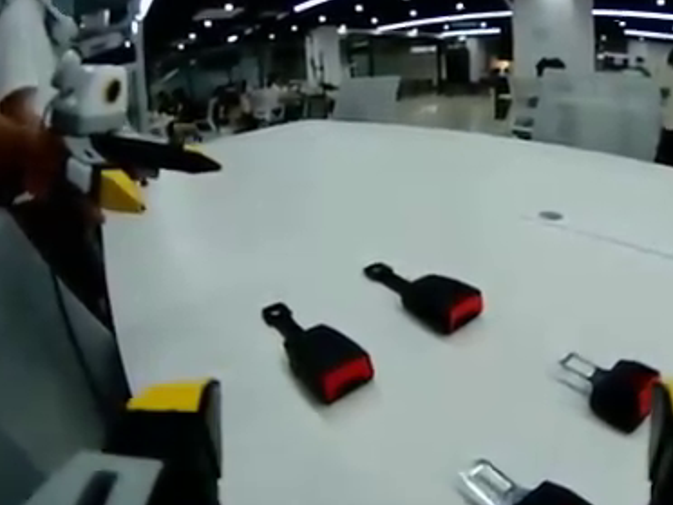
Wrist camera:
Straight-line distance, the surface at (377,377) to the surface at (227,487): 6.0 in.
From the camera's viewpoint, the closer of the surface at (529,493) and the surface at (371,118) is the surface at (529,493).
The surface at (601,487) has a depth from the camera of 6.4 in.
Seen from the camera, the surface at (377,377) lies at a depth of 11.9 in.
